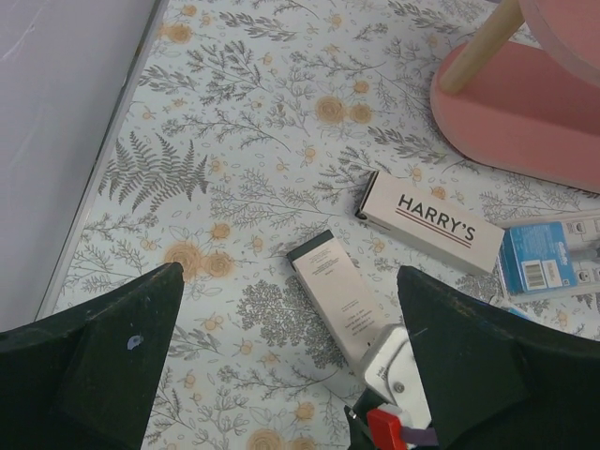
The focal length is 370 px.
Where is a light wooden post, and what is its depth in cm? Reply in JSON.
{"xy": [504, 21], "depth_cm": 34.7}
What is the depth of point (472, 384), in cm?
8.8
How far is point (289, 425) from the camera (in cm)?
39.4
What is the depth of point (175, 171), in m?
0.442
